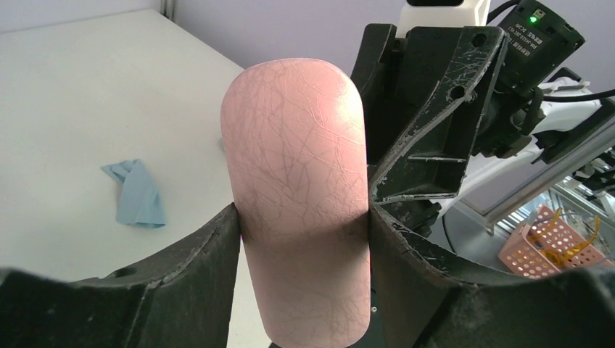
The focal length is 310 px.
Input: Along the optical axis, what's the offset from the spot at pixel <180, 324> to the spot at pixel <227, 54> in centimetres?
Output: It's 78.9 centimetres farther away.
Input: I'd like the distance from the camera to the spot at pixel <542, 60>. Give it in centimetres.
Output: Somewhere near 23.1 centimetres.
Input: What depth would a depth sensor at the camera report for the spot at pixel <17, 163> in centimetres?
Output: Maybe 42.7 centimetres.
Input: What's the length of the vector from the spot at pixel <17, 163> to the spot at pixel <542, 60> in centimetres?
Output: It's about 61.3 centimetres.
